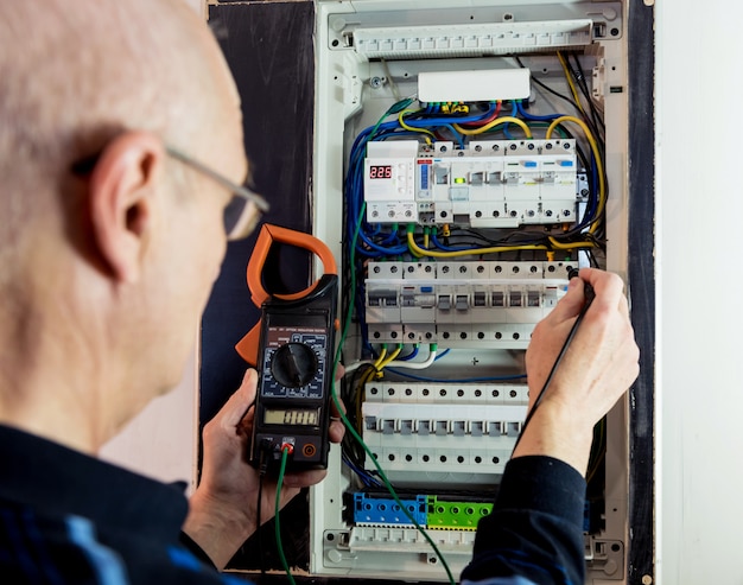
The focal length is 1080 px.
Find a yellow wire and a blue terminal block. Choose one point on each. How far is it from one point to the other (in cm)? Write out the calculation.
Yellow wire: pixel (469, 250), depth ≈ 88.0 cm
Blue terminal block: pixel (388, 510), depth ≈ 86.9 cm
Difference across the image ≈ 22.0 cm
Depth difference = 88.0 - 86.9 = 1.1 cm
Total distance = √(difference across the image² + depth difference²) = √(22.0² + 1.1²) = 22.0 cm
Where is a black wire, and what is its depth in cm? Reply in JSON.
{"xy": [559, 355], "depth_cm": 74.5}
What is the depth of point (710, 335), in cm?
101.3
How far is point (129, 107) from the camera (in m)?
0.550
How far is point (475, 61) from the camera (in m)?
0.910
